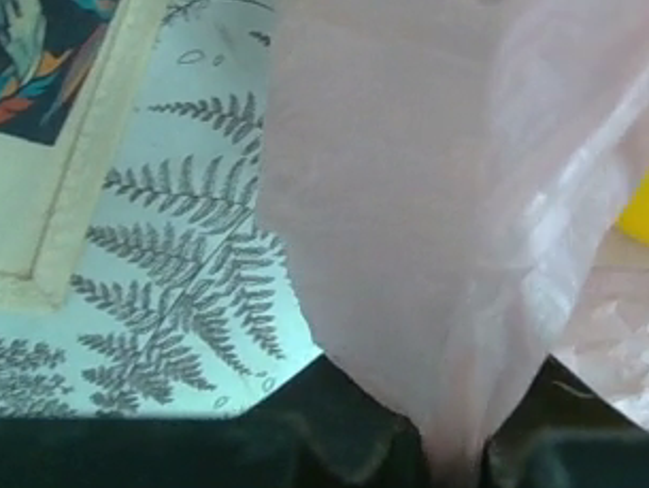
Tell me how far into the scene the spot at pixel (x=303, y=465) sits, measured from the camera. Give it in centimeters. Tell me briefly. The spot at pixel (x=303, y=465) sits about 4.2 cm away.
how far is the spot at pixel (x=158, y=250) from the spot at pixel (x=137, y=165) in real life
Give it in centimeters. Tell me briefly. Close to 3.0 cm.
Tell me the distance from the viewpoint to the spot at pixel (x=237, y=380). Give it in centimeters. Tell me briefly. Roughly 32.9 cm from the viewpoint.
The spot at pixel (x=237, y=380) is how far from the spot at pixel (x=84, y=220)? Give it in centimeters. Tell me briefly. Around 7.5 cm.
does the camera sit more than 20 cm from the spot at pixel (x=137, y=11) Yes
